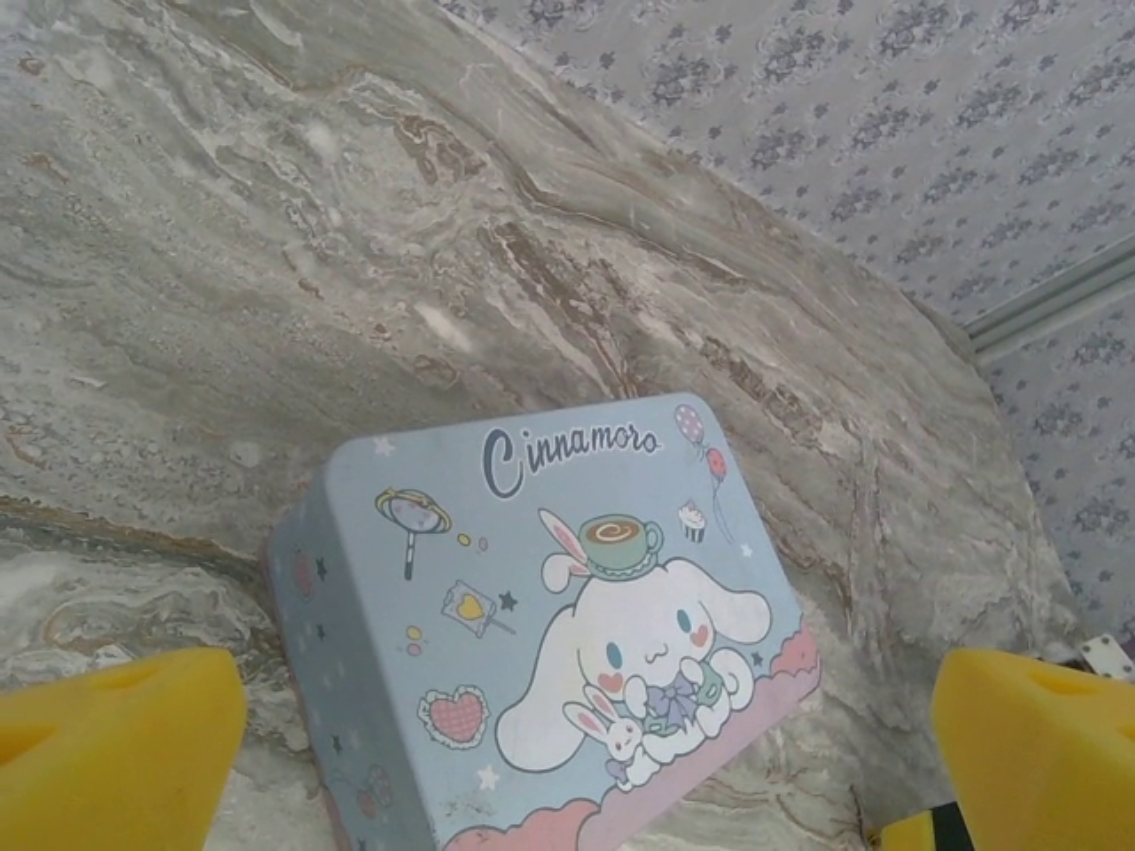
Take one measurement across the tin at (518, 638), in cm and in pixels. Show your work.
Actual size ≈ 18.8 cm
Edge pixels: (292, 672), (796, 598)
Size in the image = √((796 - 292)² + (672 - 598)²) = 509 px
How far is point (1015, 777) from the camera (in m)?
0.078
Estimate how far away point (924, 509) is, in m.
0.552
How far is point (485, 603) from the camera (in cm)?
19.6
